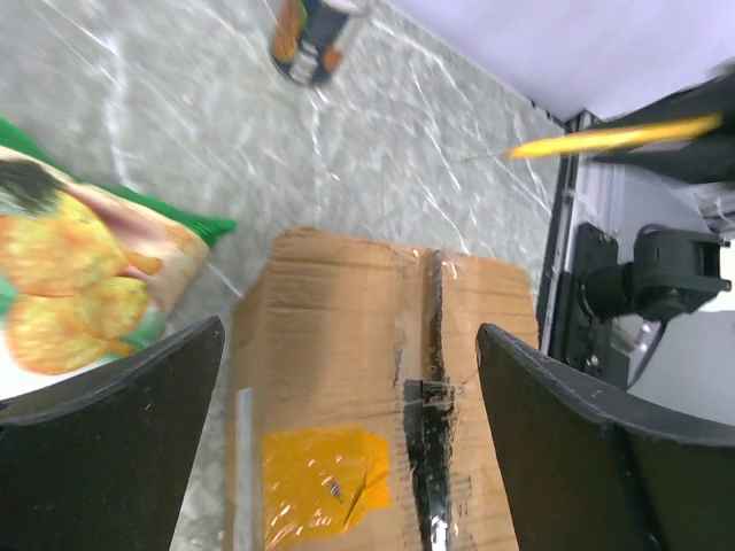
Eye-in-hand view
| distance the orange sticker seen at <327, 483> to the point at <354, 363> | 5.7 centimeters |
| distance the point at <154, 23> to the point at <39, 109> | 13.4 centimeters |
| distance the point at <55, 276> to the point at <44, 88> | 20.0 centimeters |
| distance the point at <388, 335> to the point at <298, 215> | 22.5 centimeters |
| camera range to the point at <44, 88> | 36.1 centimeters |
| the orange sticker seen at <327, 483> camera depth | 20.5 centimeters |
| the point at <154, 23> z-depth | 41.5 centimeters |
